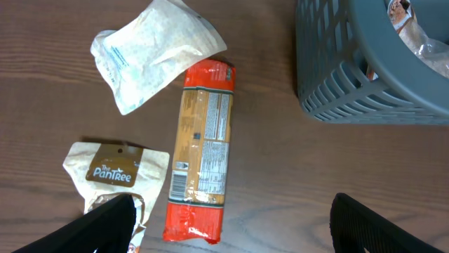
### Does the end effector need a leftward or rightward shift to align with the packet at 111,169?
left

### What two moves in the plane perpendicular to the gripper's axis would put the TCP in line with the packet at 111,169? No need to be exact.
176 mm to the left and 140 mm down

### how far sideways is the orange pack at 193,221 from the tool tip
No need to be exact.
48 mm to the left

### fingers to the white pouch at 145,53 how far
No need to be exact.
343 mm

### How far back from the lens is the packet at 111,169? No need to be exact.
348 mm

